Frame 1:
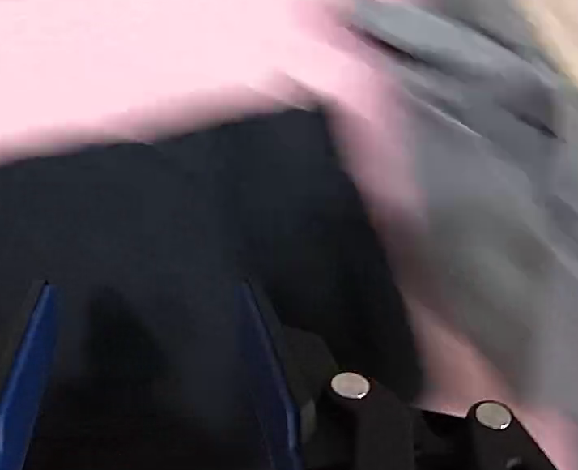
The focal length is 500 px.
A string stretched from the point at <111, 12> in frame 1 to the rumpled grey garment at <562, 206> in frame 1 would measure 25 cm.
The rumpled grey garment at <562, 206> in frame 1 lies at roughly 18 cm from the camera.
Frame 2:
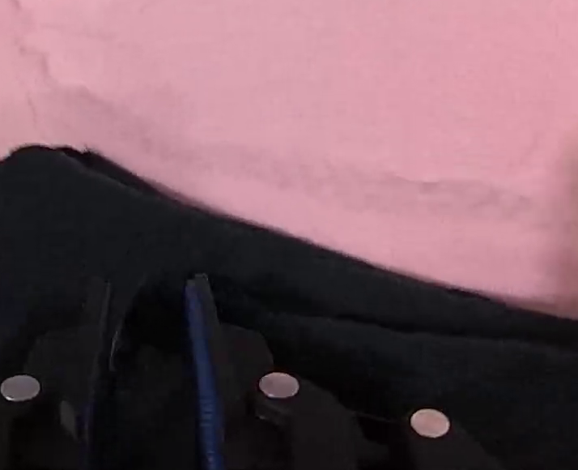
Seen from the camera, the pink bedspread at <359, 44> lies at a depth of 18 cm.
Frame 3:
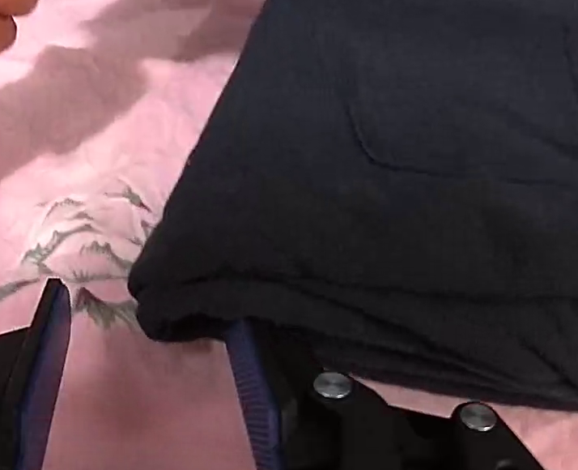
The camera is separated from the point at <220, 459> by 12 cm.
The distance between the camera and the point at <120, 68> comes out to 23 cm.
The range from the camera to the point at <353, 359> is 12 cm.
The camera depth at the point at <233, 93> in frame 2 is 20 cm.
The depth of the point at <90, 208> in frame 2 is 17 cm.
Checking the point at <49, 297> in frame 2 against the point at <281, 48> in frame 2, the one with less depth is the point at <49, 297> in frame 2.
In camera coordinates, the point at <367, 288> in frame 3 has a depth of 12 cm.
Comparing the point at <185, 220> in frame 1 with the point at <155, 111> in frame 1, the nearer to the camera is the point at <185, 220> in frame 1.
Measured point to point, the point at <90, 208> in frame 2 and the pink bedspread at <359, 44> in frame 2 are 12 cm apart.
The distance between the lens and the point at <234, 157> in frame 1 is 18 cm.
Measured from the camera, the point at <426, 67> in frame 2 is 17 cm away.
